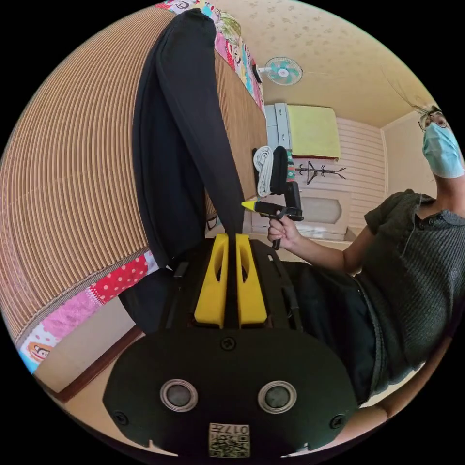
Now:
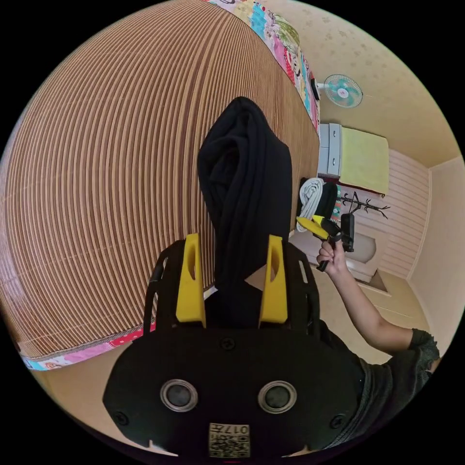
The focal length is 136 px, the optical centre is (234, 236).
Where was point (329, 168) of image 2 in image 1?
[279, 144]
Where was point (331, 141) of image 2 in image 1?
[278, 119]
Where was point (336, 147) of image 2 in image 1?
[285, 124]
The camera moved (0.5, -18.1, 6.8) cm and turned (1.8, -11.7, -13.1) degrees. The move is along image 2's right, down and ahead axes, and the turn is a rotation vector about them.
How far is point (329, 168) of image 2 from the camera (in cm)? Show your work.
In image 1: (279, 144)
Lens distortion: too large to triangulate
Depth ≈ 168.5 cm
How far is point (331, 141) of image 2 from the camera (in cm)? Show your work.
In image 1: (278, 119)
Lens distortion: too large to triangulate
Depth ≈ 149.7 cm
